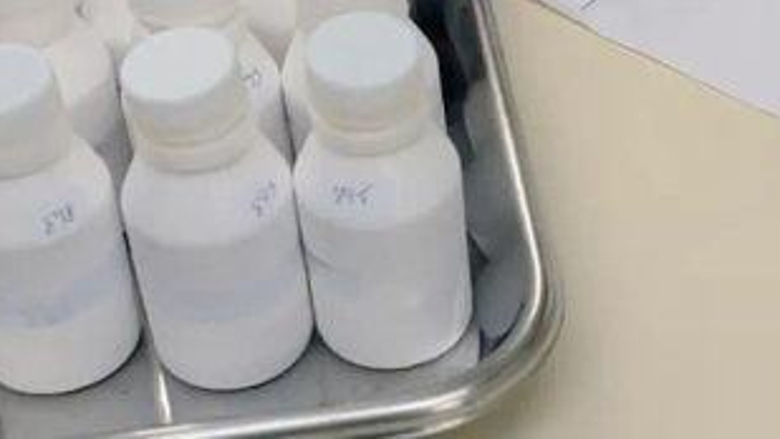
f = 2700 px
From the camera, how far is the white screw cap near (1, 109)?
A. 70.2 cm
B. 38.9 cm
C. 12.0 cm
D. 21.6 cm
A
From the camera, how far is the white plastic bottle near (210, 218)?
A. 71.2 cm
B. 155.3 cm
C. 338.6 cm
A
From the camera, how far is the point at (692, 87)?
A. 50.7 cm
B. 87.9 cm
B
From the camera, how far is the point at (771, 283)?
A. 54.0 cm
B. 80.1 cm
B
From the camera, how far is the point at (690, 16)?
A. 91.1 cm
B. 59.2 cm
A
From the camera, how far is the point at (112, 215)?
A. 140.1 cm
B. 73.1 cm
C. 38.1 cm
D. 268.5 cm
B
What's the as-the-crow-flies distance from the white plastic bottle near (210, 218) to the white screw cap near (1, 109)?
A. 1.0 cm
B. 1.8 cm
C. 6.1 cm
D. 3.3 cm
C
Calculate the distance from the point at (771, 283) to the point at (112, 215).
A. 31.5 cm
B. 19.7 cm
B
